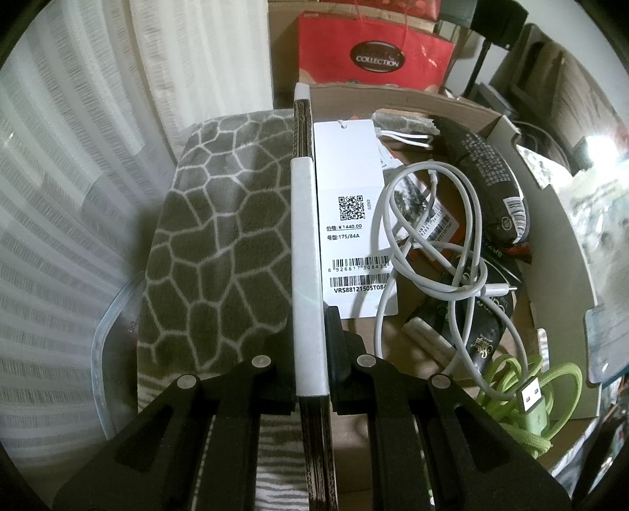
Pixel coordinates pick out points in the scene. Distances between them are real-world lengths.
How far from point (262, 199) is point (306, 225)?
0.09 meters

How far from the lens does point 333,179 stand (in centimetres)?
14.0

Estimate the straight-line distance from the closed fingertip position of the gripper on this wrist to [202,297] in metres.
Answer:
0.07

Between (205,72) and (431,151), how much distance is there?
10.45 inches

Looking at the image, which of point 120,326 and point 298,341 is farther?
point 120,326

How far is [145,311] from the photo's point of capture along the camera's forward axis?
0.428ft

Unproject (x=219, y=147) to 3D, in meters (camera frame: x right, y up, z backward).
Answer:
(-0.083, 0.094, -0.189)

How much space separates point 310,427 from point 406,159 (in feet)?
0.58

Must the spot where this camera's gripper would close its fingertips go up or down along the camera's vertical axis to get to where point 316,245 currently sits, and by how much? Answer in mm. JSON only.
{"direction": "up", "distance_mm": 38}

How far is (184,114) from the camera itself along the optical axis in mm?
192

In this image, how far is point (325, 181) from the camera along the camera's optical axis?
0.14 meters

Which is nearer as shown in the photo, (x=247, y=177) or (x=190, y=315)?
(x=190, y=315)

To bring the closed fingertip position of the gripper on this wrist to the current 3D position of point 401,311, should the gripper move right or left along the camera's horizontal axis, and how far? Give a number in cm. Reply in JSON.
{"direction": "right", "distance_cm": 5.1}

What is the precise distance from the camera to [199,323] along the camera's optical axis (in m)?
0.13

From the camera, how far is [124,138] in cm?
17.2

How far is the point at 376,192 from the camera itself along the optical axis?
0.14 meters

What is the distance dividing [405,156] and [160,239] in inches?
7.64

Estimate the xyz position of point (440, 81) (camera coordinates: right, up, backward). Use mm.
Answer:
(296, 398, -394)

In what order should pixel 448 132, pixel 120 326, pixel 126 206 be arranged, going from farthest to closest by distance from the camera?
pixel 120 326
pixel 126 206
pixel 448 132

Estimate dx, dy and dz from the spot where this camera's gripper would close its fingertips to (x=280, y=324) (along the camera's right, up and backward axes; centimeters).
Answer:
(-1.8, -0.5, 0.0)

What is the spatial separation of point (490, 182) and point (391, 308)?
0.340 feet

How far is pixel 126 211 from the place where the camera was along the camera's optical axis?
0.26 meters

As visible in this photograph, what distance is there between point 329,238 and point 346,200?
24 millimetres

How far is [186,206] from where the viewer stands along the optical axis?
0.16 m

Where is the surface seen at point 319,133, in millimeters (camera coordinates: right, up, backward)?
(5, 79, -146)

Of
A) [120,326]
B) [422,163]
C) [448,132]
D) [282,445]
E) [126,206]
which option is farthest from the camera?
[120,326]

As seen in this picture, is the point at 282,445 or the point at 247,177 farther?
the point at 247,177
